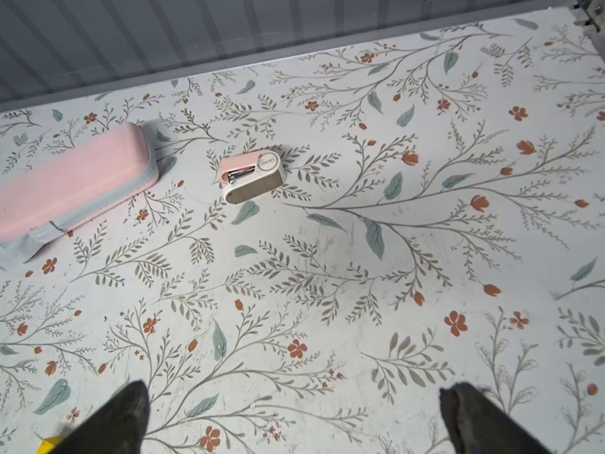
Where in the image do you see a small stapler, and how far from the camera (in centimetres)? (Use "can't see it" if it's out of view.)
(252, 176), 29.3 centimetres

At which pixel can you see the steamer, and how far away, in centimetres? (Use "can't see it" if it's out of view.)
can't see it

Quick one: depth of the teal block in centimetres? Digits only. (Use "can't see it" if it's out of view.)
can't see it

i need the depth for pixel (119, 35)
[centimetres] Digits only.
40.4

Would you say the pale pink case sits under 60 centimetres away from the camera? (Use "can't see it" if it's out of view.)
yep

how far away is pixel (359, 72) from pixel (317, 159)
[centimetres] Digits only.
12.4

